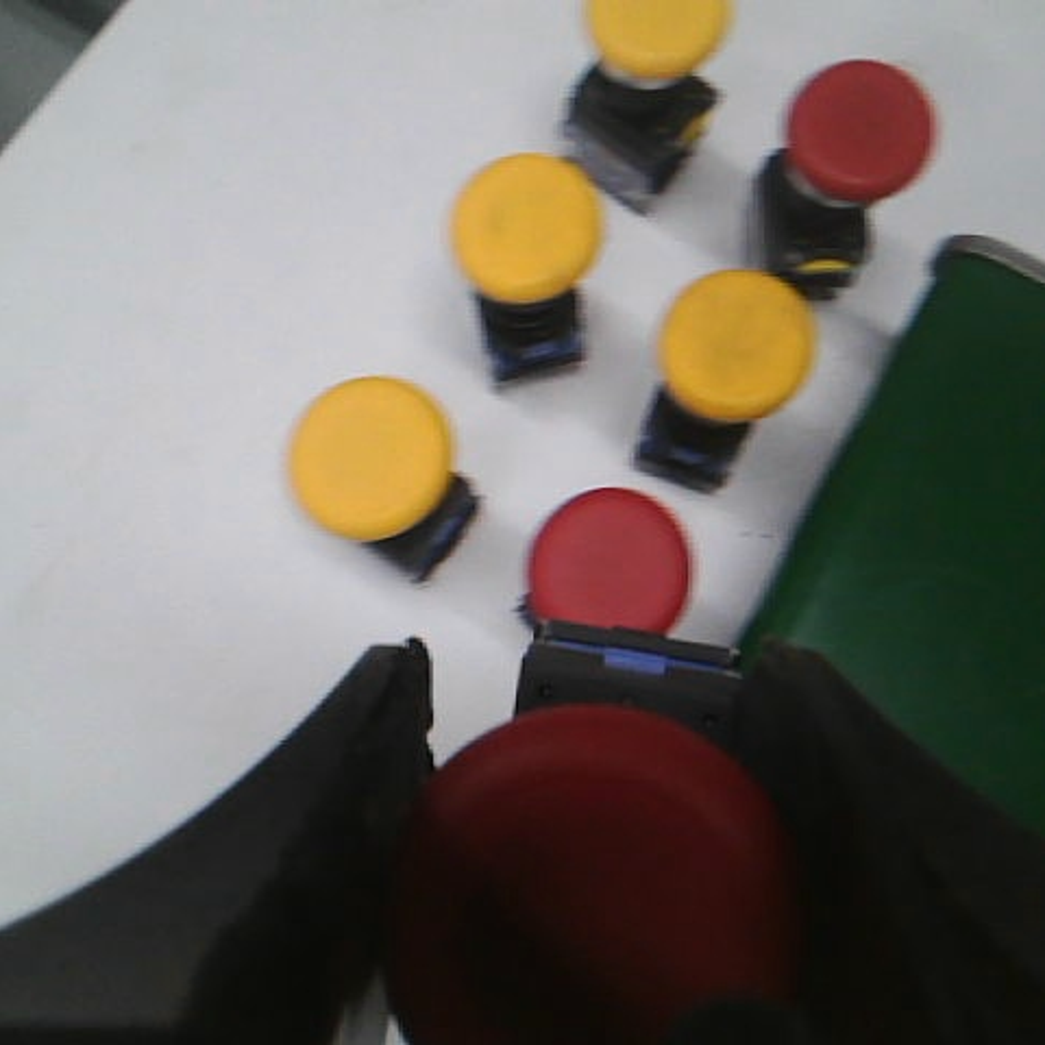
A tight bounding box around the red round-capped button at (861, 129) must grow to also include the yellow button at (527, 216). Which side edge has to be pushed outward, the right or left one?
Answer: Left.
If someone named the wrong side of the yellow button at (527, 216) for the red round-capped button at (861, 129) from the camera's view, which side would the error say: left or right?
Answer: Left.
